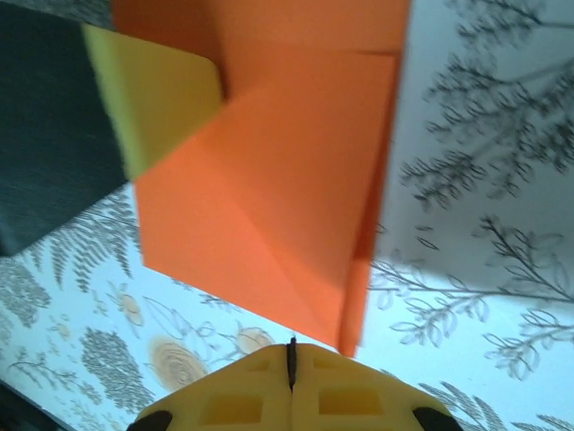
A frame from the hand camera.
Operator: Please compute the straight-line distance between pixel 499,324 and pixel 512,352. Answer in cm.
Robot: 0.9 centimeters.
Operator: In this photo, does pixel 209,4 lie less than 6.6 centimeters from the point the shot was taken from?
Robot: No.
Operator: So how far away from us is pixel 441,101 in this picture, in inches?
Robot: 3.6 inches.
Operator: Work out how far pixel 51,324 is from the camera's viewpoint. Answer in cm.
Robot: 24.1 centimeters.
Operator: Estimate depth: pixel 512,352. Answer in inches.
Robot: 4.1 inches.
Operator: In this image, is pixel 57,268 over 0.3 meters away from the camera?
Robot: No.
